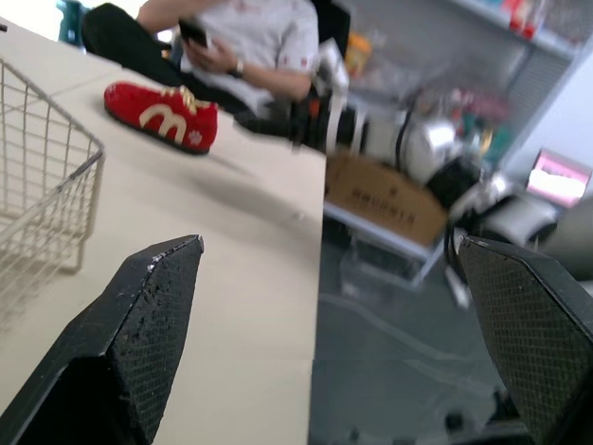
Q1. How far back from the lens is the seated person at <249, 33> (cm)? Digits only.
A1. 119.0

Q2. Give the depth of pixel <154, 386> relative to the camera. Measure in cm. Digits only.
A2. 7.0

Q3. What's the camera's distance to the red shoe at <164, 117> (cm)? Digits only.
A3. 47.0

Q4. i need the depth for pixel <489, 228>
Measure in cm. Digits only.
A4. 36.8

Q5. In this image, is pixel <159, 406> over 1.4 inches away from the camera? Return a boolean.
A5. true

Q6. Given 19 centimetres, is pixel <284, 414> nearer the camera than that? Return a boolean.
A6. false

